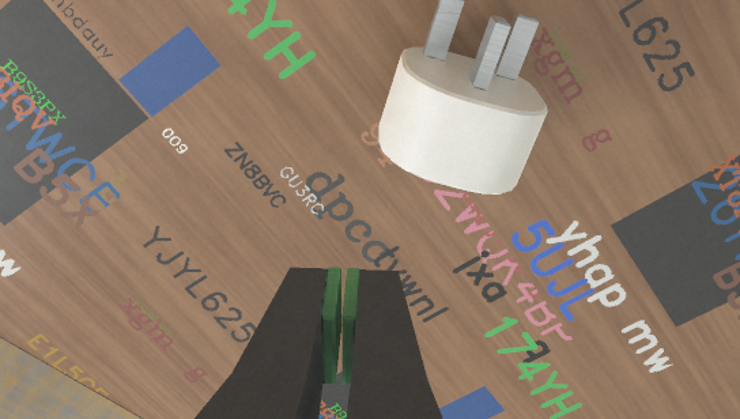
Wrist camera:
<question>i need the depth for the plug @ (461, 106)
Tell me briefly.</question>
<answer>Close to 16.5 cm.</answer>
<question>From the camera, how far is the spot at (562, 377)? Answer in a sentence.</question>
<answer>The spot at (562, 377) sits about 26.5 cm away.</answer>
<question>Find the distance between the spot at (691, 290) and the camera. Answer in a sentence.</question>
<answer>The depth is 24.5 cm.</answer>
